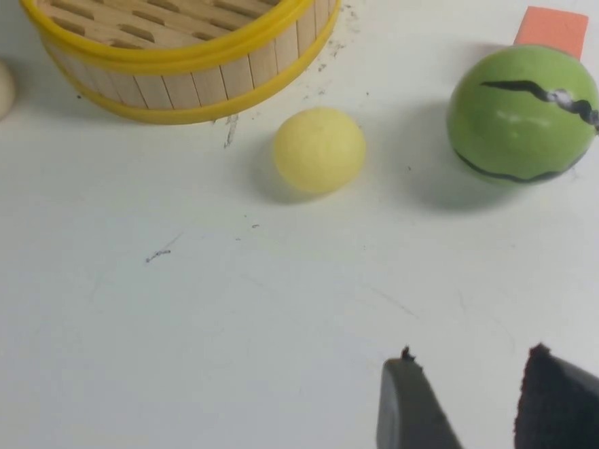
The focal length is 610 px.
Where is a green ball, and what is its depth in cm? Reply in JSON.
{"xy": [523, 116], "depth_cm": 30.6}
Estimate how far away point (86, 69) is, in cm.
38.2
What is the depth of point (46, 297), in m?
0.383
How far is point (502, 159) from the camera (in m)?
0.320
